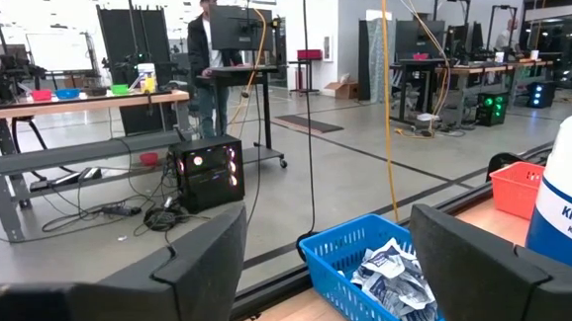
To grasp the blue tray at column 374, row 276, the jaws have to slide right.
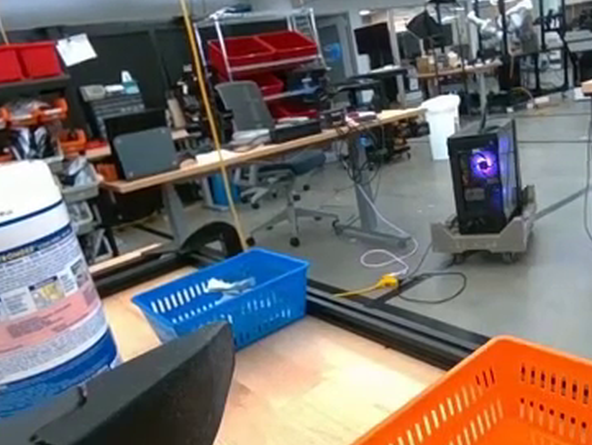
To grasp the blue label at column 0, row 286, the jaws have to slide left.
